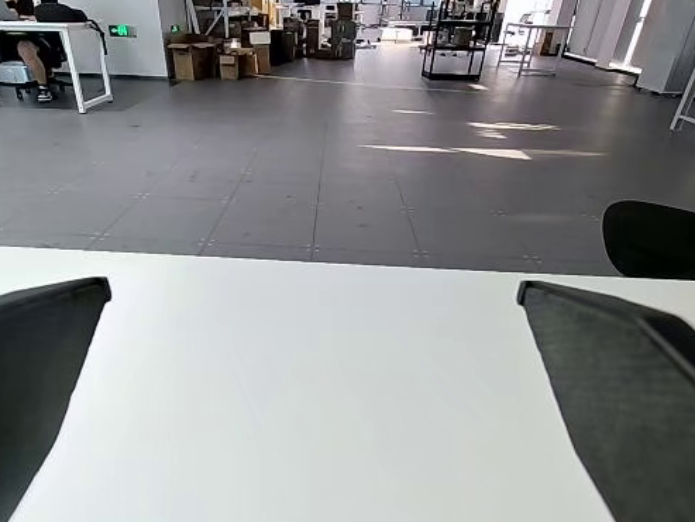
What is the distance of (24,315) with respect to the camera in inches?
2.69

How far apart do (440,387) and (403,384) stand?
25 millimetres

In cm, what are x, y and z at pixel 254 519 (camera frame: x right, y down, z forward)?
(-4.7, 12.9, 21.1)

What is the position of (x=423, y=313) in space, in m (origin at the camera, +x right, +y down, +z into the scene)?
(0.064, 0.045, 0.368)

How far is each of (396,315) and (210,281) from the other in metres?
0.171

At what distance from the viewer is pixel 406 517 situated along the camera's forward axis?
0.220m

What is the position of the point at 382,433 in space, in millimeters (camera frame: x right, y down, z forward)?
(21, 105, 261)

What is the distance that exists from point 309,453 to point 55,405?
190mm

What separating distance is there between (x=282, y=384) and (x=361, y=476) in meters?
0.081

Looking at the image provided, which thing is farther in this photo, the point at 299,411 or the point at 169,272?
the point at 169,272

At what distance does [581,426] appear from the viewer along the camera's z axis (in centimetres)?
8.2

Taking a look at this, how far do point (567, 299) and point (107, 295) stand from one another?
0.330ft

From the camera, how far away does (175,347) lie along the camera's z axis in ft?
1.014

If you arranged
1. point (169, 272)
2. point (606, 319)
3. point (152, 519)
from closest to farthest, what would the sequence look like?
point (606, 319), point (152, 519), point (169, 272)

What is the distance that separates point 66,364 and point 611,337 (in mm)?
100

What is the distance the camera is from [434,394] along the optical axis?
29.2 centimetres

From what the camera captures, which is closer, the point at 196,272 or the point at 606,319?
the point at 606,319

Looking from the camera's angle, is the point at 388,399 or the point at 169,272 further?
the point at 169,272

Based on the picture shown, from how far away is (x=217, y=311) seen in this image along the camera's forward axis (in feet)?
1.151

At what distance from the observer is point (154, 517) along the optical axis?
20.7cm

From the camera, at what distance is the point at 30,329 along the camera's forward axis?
70 mm

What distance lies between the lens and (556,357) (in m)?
0.090

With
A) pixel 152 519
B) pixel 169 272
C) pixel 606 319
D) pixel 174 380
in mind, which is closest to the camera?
pixel 606 319
